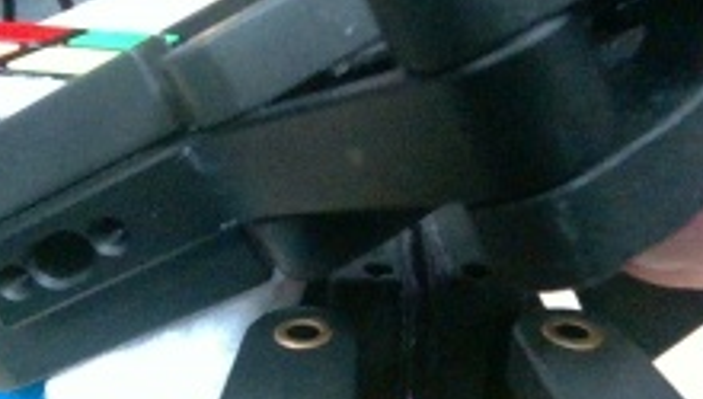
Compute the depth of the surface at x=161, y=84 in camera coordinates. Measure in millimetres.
47
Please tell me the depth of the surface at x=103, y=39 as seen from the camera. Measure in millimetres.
89
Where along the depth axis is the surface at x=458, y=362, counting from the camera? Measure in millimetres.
90
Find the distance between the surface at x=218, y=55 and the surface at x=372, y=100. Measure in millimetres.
11
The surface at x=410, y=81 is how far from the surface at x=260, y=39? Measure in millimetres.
11
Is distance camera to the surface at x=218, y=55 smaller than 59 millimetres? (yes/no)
yes
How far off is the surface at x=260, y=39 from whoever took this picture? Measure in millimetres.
41
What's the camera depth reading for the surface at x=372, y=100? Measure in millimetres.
36
